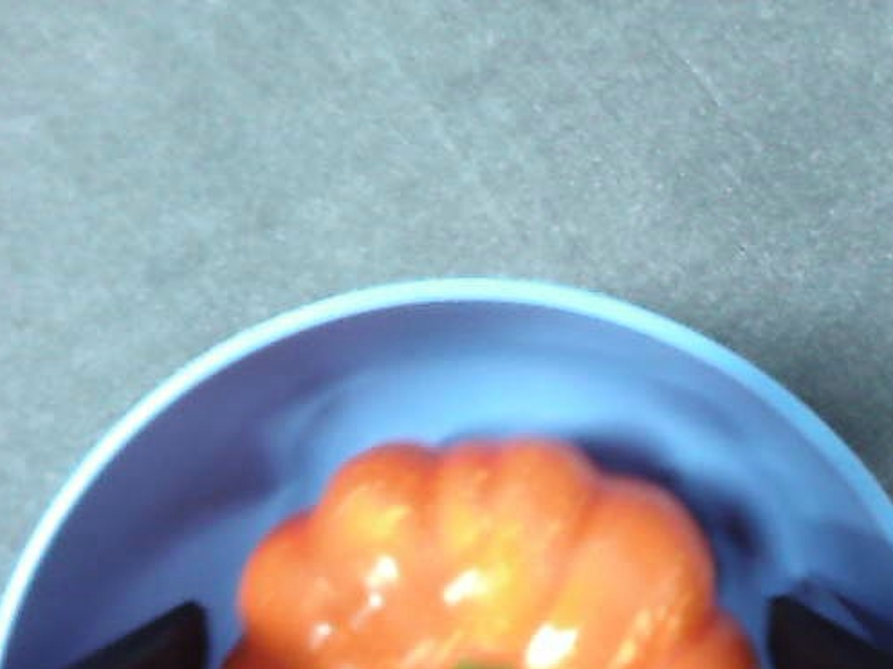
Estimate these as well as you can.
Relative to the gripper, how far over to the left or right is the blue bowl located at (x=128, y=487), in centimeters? left 5.3 centimeters
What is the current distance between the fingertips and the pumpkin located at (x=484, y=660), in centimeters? approximately 1.6 centimeters
